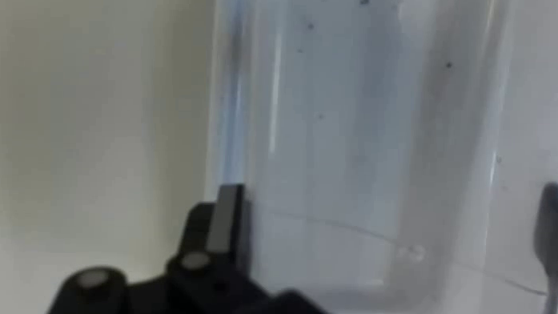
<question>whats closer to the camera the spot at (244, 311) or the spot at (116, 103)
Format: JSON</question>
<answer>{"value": "spot at (244, 311)"}</answer>
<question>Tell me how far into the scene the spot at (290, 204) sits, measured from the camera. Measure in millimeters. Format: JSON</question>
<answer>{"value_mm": 215}</answer>
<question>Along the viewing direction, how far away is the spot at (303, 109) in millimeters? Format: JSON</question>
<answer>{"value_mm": 206}</answer>
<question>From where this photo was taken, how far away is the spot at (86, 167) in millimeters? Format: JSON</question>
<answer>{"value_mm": 225}</answer>
